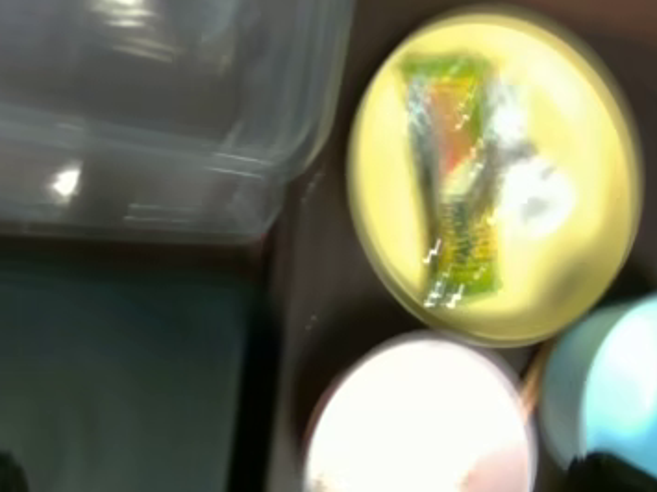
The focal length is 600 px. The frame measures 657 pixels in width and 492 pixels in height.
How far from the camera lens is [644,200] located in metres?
0.41

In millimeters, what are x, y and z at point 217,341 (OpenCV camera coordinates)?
(-58, 49, 305)

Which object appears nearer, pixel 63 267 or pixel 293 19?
pixel 293 19

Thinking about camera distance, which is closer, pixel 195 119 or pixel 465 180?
pixel 195 119

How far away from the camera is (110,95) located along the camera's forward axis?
11.81 inches

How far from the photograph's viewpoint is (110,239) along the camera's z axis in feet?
0.96

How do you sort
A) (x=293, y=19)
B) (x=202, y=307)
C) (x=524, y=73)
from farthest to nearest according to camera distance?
(x=524, y=73)
(x=202, y=307)
(x=293, y=19)

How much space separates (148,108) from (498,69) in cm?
20.7

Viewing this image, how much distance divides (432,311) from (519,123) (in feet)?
0.41

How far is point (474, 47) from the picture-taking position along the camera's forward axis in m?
0.36

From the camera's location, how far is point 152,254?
29.8 cm

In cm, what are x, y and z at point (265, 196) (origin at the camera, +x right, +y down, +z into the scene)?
(-3.4, -2.6, 32.0)

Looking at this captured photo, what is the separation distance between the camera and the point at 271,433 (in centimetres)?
30.8

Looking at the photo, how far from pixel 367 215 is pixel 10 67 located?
195mm

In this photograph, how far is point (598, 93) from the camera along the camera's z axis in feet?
1.23

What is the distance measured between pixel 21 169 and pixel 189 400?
0.458 feet

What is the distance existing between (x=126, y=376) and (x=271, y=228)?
0.346 feet

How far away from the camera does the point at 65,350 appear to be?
27.9 centimetres

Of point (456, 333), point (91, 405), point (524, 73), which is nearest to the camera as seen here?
point (91, 405)

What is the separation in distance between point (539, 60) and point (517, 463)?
233 mm

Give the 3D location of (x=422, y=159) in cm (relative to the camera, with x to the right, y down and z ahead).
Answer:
(5.3, -4.9, 35.0)

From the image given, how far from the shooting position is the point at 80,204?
0.949 ft
